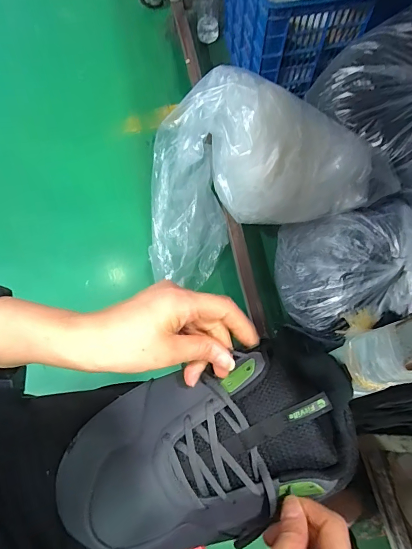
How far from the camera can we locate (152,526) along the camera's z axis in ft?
0.946

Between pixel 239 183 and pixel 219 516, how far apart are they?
0.581m

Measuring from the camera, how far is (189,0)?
1223 millimetres

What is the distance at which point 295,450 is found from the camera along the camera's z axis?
0.295m

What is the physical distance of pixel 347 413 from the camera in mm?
335

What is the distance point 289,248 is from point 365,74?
0.440 m

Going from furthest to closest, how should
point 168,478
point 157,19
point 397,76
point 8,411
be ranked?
1. point 157,19
2. point 397,76
3. point 8,411
4. point 168,478

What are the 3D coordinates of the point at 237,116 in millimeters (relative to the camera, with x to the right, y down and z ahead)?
(56, -277, 667)

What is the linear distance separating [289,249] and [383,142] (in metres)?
0.320

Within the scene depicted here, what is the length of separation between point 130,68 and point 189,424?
1.662 meters

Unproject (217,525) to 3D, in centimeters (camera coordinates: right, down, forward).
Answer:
(1.0, 21.8, 30.9)

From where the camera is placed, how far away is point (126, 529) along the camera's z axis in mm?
282

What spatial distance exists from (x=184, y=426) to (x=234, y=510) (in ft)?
0.264

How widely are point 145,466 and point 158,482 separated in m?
0.016

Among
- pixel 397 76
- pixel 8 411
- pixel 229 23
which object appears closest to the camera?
pixel 8 411

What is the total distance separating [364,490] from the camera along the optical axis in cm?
63.9

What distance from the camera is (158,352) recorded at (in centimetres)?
26.0

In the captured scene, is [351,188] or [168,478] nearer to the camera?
[168,478]

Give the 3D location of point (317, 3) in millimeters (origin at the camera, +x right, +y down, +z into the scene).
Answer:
(246, -599, 856)

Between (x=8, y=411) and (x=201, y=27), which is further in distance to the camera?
(x=201, y=27)

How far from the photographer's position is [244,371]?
0.308 metres

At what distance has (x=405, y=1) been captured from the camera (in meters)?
0.889

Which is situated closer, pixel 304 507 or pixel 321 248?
pixel 304 507
